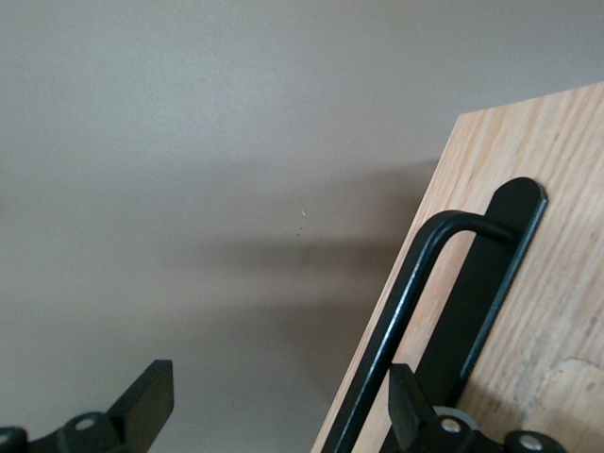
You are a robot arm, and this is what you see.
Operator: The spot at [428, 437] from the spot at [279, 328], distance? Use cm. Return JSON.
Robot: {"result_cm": 32.2}
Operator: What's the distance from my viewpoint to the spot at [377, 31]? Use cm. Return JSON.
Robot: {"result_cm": 36.3}
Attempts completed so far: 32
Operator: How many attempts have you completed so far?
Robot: 32 attempts
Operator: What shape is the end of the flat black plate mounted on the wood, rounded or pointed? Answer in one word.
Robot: Rounded
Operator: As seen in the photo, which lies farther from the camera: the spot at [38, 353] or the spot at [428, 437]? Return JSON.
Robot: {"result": "spot at [38, 353]"}
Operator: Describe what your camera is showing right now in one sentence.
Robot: A black handle on a light wooden panel sits close to the dark gripper fingers, with a plain grey surface behind it.
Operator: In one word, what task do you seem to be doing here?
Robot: Opening
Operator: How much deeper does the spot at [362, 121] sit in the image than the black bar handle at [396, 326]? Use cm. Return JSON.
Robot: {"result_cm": 23.8}
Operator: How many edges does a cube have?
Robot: A cube has twelve edges.
